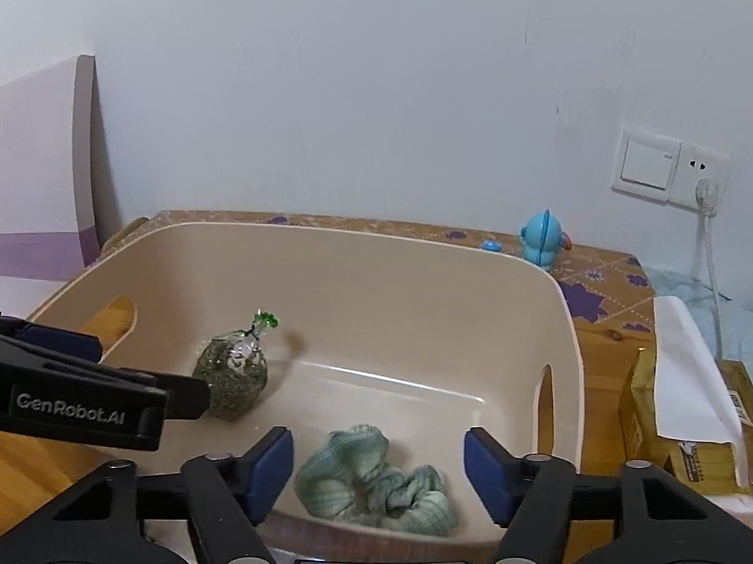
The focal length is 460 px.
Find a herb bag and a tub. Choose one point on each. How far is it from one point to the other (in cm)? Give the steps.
Herb bag: pixel (232, 370), depth: about 31.5 cm
Tub: pixel (365, 236), depth: about 29.9 cm
Gap across the image: about 13.4 cm
Depth gap = 31.5 - 29.9 = 1.6 cm
Distance = sqrt(gap across the image^2 + depth gap^2) = sqrt(13.4^2 + 1.6^2) = 13.5 cm
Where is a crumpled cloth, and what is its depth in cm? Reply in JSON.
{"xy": [374, 491], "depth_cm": 24.1}
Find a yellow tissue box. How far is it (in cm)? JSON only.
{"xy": [711, 464], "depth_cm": 20.4}
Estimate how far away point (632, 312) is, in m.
0.450
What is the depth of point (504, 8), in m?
0.427
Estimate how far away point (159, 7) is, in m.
0.474
